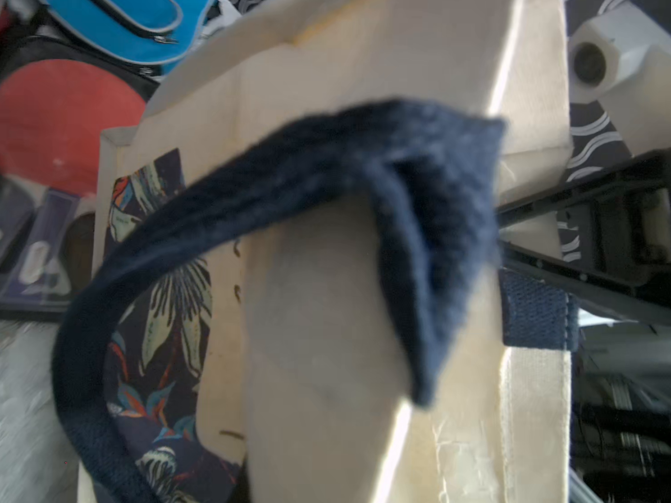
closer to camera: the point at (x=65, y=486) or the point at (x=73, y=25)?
the point at (x=65, y=486)

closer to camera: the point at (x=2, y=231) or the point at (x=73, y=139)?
the point at (x=2, y=231)

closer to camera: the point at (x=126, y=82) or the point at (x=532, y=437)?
the point at (x=532, y=437)

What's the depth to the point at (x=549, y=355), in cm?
21.4 centimetres

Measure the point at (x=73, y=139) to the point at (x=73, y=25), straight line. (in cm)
14.5 centimetres

